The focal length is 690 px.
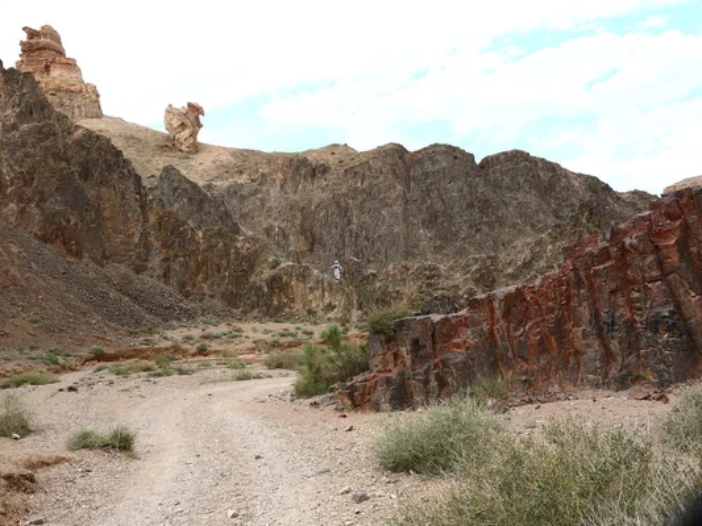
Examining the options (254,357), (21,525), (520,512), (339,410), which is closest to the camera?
(520,512)

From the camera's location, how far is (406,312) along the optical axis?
61.2ft

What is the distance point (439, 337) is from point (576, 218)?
3231 cm

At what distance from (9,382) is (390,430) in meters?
21.1

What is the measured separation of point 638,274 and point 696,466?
27.6 feet

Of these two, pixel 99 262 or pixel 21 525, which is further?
pixel 99 262

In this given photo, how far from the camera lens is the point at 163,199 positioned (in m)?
72.4

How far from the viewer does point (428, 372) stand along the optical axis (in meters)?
15.1

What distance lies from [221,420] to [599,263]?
9329 mm

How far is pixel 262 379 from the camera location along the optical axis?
2881cm

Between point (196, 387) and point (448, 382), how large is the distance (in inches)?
543

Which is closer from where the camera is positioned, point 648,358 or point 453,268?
point 648,358

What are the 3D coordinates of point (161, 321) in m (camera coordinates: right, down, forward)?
(-13.64, 4.22, 49.31)

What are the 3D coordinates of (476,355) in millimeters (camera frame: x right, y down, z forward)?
(2677, 1989, 14850)

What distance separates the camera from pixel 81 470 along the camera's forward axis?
10946mm

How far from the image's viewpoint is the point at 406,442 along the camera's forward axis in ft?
29.6

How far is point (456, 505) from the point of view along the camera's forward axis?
5.31 m

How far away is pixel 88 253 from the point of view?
51757 mm

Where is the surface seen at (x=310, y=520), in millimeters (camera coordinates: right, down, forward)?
(-445, 2799, 7491)

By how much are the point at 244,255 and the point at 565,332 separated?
51425 millimetres

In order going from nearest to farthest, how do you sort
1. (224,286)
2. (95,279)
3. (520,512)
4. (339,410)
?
(520,512), (339,410), (95,279), (224,286)

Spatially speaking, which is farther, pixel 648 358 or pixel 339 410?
pixel 339 410

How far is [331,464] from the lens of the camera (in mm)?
10269
